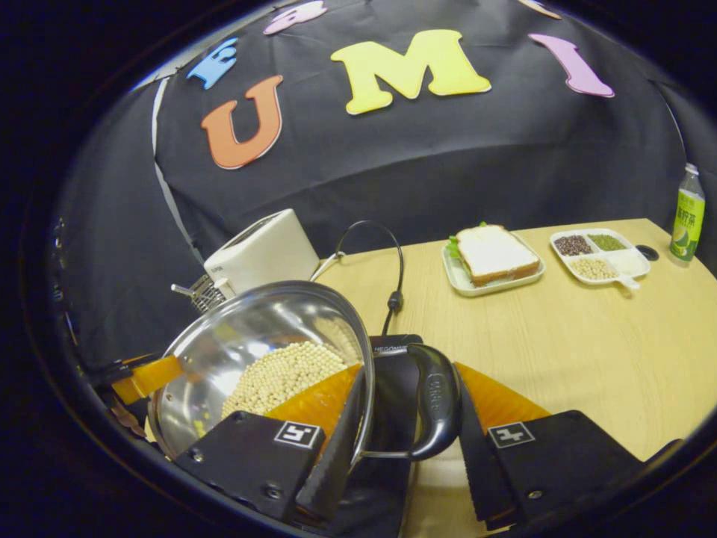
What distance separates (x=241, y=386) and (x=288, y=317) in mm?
104

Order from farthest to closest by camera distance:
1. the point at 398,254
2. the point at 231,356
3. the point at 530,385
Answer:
the point at 398,254, the point at 231,356, the point at 530,385

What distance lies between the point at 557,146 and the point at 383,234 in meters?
0.55

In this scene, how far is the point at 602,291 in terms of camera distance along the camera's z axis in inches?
7.88

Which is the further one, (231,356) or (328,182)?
(328,182)

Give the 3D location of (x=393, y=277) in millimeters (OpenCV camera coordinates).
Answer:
(62, 17, 428)

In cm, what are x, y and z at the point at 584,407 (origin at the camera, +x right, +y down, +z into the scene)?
(19.6, 14.7, 10.8)

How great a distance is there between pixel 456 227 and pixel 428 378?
555mm

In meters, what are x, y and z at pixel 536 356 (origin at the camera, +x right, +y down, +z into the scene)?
(0.184, 0.108, 0.189)

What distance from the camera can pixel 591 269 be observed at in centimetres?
23.1

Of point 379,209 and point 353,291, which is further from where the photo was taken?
point 379,209

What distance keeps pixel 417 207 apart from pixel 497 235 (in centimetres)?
25.8

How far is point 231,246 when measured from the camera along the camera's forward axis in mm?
388

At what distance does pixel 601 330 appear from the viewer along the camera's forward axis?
0.16 metres

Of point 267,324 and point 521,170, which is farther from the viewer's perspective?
point 521,170

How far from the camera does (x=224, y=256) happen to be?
347mm

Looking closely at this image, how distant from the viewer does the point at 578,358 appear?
15.6 cm

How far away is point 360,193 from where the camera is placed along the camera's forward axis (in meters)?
0.59

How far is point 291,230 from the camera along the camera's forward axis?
487 mm

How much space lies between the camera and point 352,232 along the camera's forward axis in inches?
26.02

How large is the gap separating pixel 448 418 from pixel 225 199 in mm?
805

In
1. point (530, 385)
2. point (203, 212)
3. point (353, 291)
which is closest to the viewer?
point (530, 385)

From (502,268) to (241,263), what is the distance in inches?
15.39
